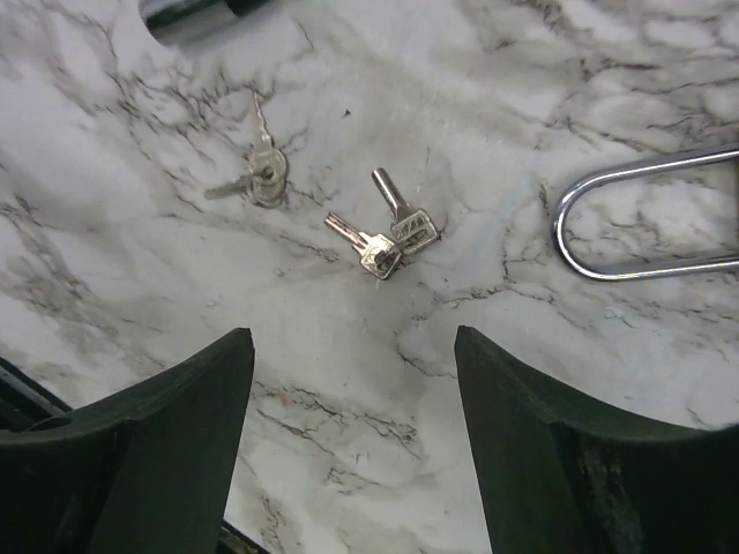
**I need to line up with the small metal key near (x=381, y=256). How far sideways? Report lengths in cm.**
Right by 1.1 cm

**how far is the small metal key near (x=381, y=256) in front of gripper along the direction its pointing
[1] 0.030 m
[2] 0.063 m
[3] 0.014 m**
2

